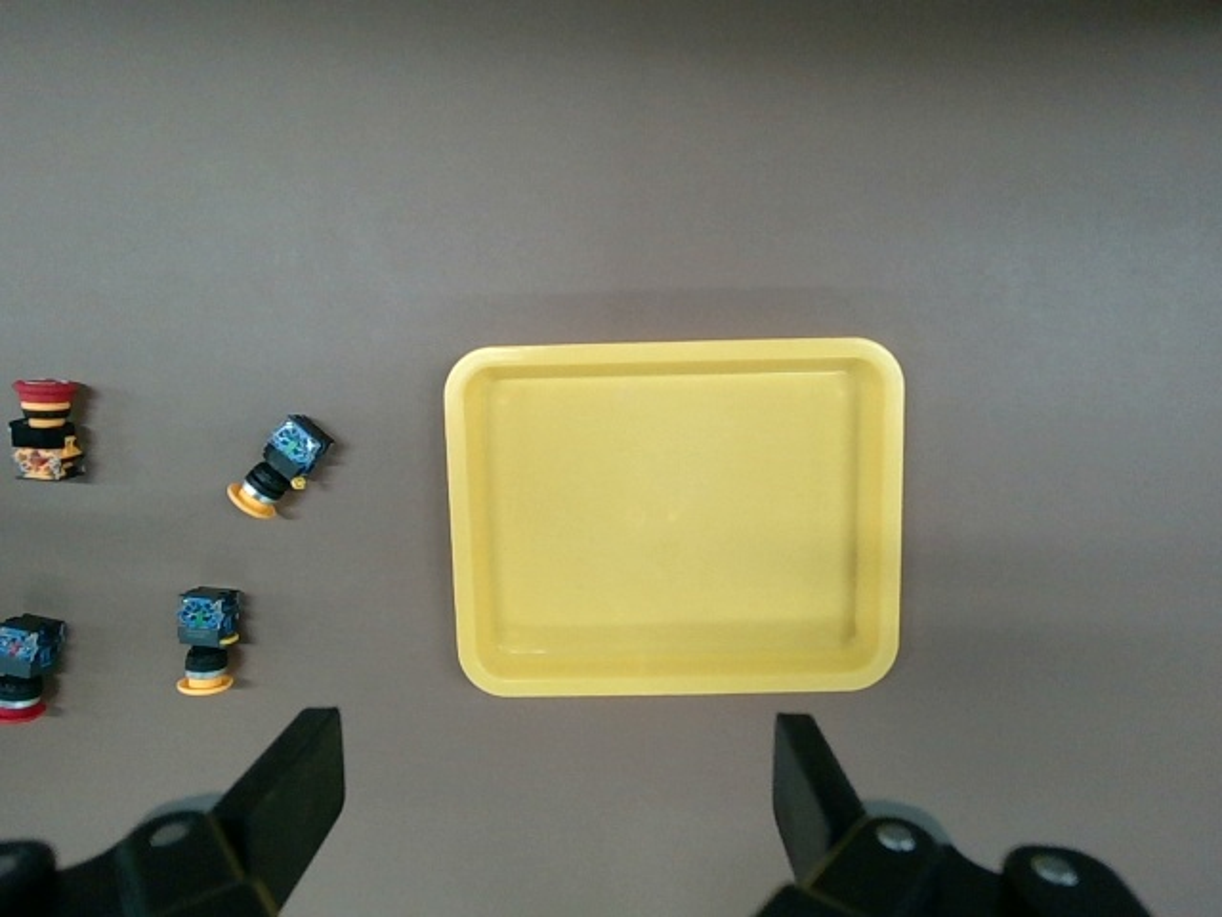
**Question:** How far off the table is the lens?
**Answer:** ~56.7 cm

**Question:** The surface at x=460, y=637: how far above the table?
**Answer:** ~3.0 cm

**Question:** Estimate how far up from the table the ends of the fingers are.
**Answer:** ~41.1 cm

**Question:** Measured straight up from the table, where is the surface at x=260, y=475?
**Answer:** ~2.9 cm

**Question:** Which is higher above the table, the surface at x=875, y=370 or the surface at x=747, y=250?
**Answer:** The surface at x=875, y=370

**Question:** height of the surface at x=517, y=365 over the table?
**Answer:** ~2.4 cm

